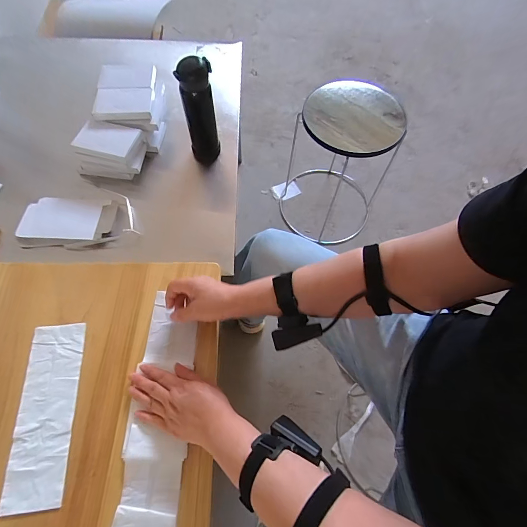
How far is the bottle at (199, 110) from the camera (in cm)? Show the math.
Endpoints: (187, 56), (213, 163)
Actual span ≈ 24.1 cm
Span in the image = √((213 - 187)² + (163 - 56)²) = 110 px
Focal length ≈ 320 px
Distance = focal length × actual span / span in the image = 320 × 24.1 / 110 = 70.1 cm
